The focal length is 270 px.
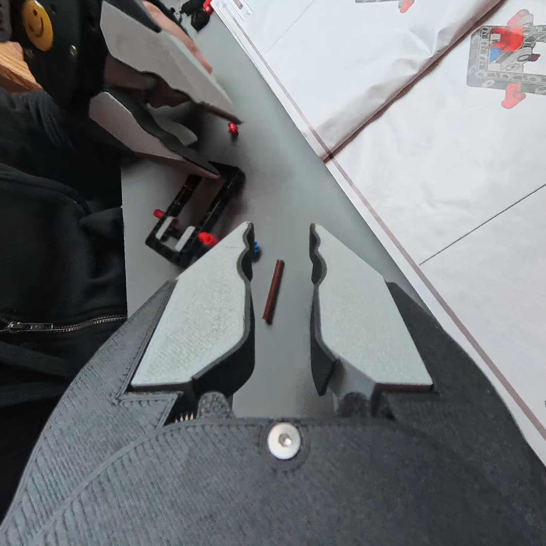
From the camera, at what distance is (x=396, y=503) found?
4.5cm

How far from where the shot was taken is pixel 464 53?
12.4 cm

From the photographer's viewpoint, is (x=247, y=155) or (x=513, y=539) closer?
(x=513, y=539)

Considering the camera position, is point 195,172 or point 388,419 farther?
point 195,172

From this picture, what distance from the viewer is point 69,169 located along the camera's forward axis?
1.189ft

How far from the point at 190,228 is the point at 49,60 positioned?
14.2cm

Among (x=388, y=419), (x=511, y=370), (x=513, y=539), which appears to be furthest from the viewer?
(x=511, y=370)

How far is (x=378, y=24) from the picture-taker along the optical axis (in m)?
0.151

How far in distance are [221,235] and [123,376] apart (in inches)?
6.37

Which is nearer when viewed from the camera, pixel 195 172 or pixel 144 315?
pixel 144 315

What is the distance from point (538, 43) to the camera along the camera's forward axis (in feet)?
0.350

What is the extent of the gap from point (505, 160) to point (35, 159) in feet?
1.521

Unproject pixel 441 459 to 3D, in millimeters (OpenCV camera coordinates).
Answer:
(29, 32, 49)

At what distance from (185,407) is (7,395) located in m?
0.256

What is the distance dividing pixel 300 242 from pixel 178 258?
0.317 ft

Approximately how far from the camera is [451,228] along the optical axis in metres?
0.120

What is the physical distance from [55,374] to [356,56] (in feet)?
1.103

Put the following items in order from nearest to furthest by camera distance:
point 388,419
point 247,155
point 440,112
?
point 388,419 < point 440,112 < point 247,155

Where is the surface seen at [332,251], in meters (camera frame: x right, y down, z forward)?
(0.024, -0.009, 0.109)

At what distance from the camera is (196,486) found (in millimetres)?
48

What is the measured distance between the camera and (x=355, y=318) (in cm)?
8.1

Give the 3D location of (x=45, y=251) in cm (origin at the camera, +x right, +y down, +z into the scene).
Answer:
(-23.3, -2.4, 28.9)

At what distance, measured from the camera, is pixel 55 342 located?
0.271 meters
